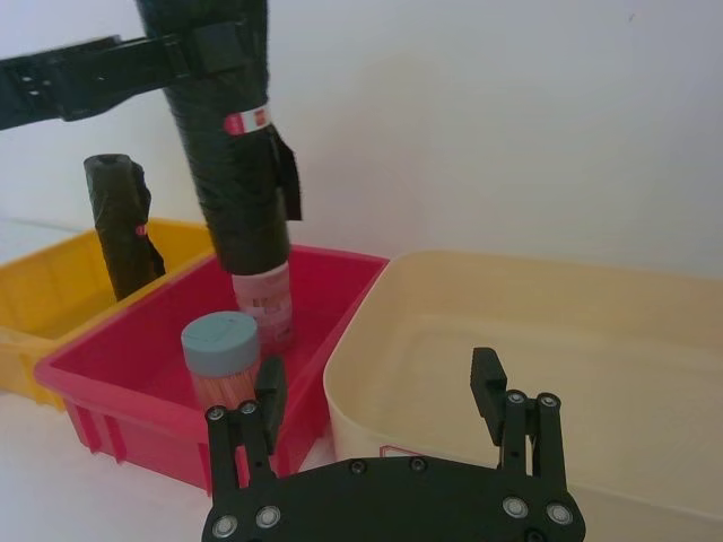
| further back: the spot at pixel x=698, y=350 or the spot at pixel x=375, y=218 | the spot at pixel x=375, y=218 |
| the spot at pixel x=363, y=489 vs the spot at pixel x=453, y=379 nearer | the spot at pixel x=363, y=489 |
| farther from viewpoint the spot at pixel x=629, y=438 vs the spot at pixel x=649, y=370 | the spot at pixel x=649, y=370 |
